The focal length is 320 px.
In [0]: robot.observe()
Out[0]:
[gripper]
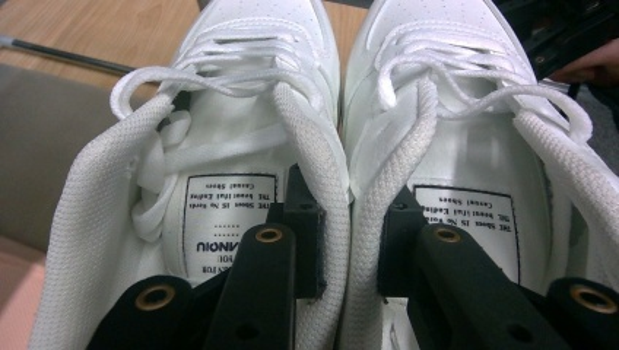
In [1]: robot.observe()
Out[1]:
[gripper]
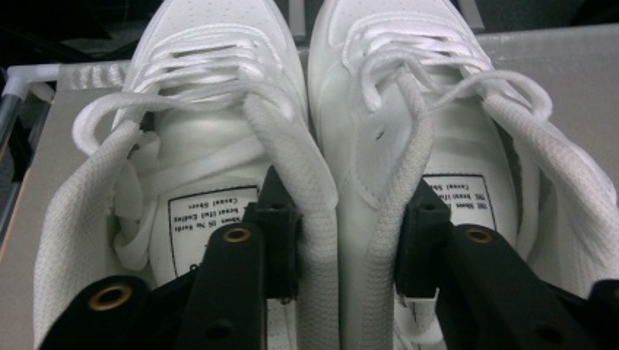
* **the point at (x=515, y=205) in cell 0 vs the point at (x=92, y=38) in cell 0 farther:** The point at (x=92, y=38) in cell 0.
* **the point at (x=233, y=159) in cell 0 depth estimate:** 155 mm.
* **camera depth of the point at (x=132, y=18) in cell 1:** 1264 mm.
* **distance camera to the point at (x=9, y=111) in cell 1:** 213 mm.
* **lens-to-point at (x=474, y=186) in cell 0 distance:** 142 mm.
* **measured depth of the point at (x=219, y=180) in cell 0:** 152 mm.
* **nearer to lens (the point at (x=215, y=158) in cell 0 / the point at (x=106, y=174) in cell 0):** The point at (x=106, y=174) in cell 0.
